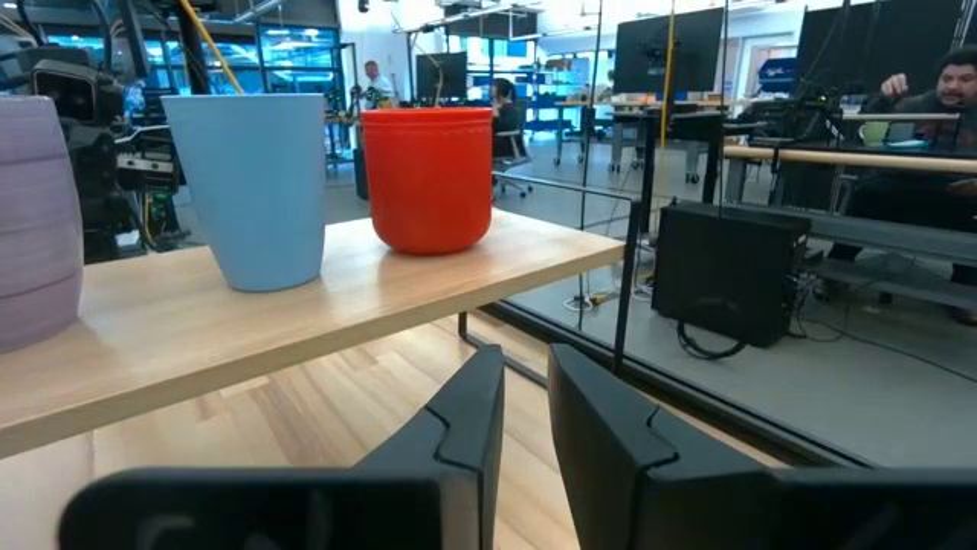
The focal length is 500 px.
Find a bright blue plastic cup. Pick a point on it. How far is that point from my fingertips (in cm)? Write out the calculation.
Where the fingertips would meet: at (533, 364), depth: about 10.9 cm
Bright blue plastic cup: at (246, 136), depth: about 23.2 cm
Forward = object depth - fingertip depth = 23.2 - 10.9 = 12.3 cm
Right of the fingertips: about -12.3 cm
Down from the fingertips: about -8.6 cm
Straight-line distance = sqrt(forward^2 + right^2 + down^2) = sqrt(12.3^2 + (-12.3)^2 + (-8.6)^2) = 19.4 cm
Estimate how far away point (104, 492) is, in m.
0.03
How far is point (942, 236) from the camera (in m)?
1.34
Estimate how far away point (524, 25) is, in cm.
314.3
